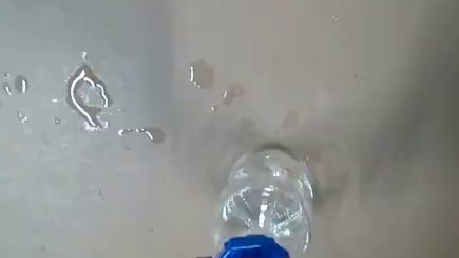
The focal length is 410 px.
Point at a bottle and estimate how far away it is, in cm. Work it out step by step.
Position in the image: (264, 220)
Opposite edges: (216, 242), (302, 251)
Span in the image = sqrt((302 - 216)^2 + (251 - 242)^2) = 86 px
True span ≈ 4.4 cm
Distance = focal length * true span / span in the image = 410 * 4.4 / 86 = 21.0 cm
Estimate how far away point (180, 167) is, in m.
0.281
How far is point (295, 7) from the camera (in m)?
0.246
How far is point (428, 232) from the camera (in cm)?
27.8
